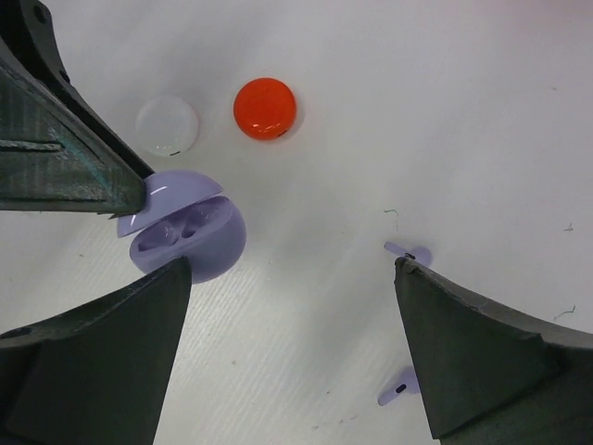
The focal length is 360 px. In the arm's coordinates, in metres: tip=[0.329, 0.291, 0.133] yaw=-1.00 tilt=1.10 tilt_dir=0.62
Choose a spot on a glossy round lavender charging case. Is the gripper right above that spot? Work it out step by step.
Glossy round lavender charging case: pixel (186, 220)
Spot straight below the gripper: (309, 280)
Offset right in the picture ~ -0.042 m
Offset up in the picture ~ 0.018 m
Picture right, in the arm's axes = (cos(yaw), sin(yaw)) = (cos(-1.00), sin(-1.00)) = (0.540, -0.841)
Picture up, in the arm's axes = (-sin(yaw), cos(yaw)) = (0.841, 0.540)
Move = offset right * picture right + offset up * picture up = -0.042 * (0.540, -0.841) + 0.018 * (0.841, 0.540) = (-0.008, 0.045) m
New position = tip + move = (0.329, 0.291) + (-0.008, 0.045) = (0.321, 0.336) m
Length of the move = sqrt((-0.008)**2 + 0.045**2) = 0.046 m
Lined up (within 0.02 m)? 0.046 >= 0.02, so no
